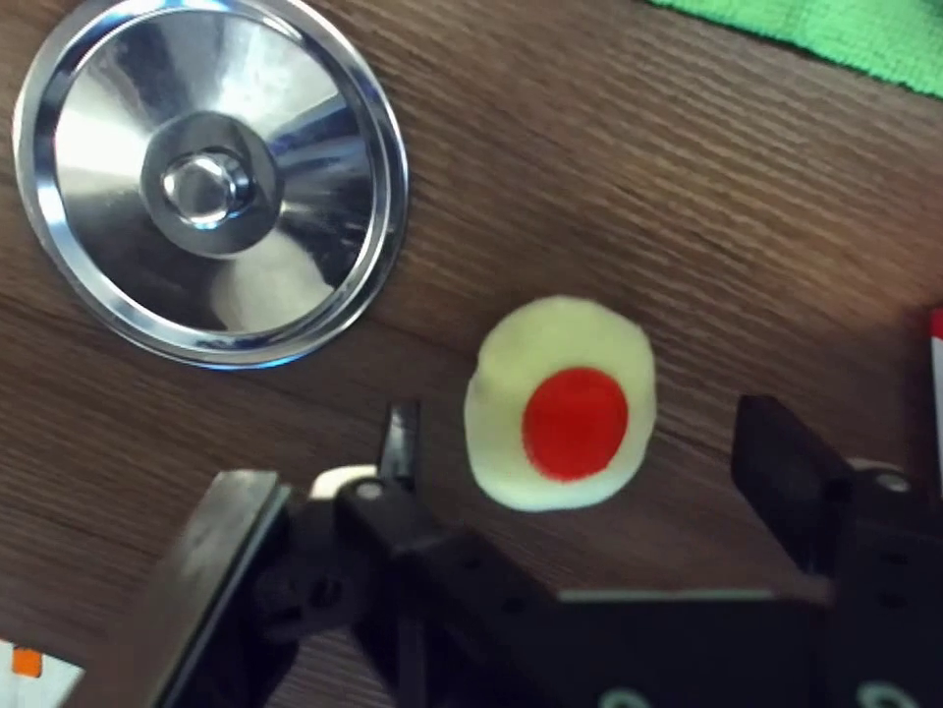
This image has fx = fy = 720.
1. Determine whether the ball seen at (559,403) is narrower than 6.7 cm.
Yes.
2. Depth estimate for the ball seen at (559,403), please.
Depth: 17.7 cm.
